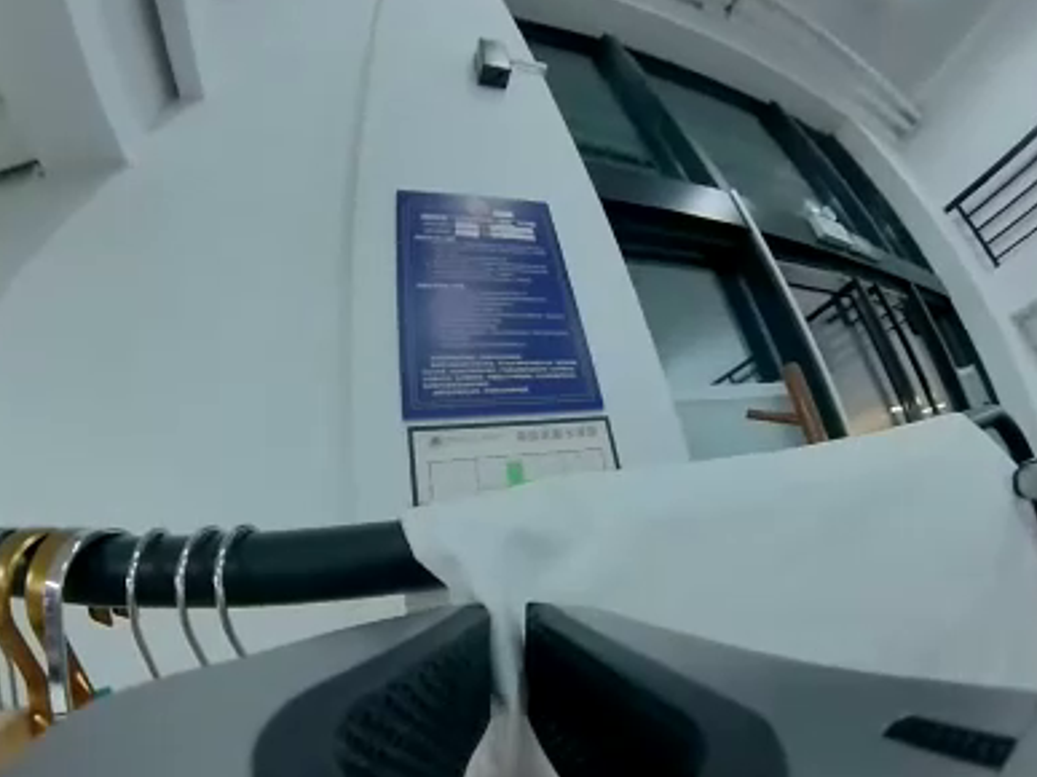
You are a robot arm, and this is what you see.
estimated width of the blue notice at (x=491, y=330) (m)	0.28
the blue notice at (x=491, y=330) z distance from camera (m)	0.61
